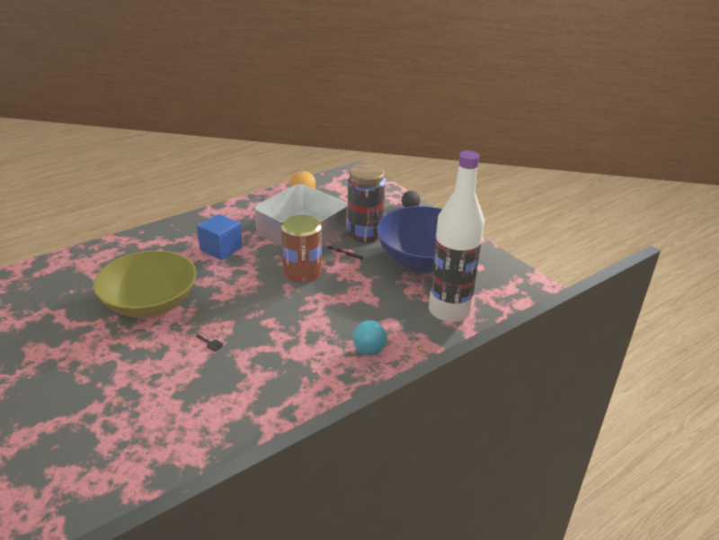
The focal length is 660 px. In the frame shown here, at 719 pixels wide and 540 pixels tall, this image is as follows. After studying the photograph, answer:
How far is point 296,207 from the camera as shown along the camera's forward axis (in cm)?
147.6

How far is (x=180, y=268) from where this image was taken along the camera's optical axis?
1221 millimetres

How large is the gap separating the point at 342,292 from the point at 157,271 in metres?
0.346

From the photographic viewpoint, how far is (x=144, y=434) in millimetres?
943

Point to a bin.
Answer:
[301, 204]

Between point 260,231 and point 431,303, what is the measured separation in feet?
1.362

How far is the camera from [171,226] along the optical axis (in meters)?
1.408

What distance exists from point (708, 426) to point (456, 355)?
5.632 feet

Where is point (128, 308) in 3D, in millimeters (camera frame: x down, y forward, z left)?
(63, 1089, 378)

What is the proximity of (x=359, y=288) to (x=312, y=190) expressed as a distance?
303 mm

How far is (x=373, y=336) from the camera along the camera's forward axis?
3.462 feet

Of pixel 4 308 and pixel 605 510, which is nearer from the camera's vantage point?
pixel 4 308

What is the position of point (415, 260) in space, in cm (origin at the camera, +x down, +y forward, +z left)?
(-1.7, 121.4, -10.3)

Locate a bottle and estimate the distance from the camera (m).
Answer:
(457, 247), 1.079 m

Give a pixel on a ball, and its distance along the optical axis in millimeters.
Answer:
(369,337), 1055 millimeters

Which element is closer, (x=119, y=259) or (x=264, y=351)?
(x=264, y=351)

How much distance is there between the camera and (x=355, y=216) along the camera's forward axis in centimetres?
133.9

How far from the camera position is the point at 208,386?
1.024 meters

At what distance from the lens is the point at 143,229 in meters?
1.393

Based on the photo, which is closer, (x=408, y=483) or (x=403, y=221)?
(x=408, y=483)

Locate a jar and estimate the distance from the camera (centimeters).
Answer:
[365,202], 131.3 centimeters
